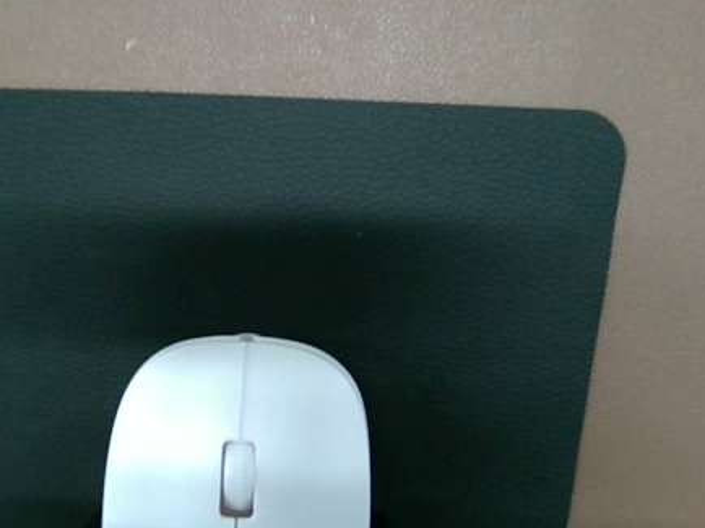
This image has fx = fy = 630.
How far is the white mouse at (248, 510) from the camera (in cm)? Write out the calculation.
True size ≈ 5.5 cm
Edges: (103, 510), (369, 510)
Apparent size = 369 - 103 = 266 px
Distance = focal length × true size / apparent size = 630 × 5.5 / 266 = 13.0 cm
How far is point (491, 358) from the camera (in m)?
0.15
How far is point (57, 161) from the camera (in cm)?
14.1
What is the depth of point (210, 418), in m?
0.13
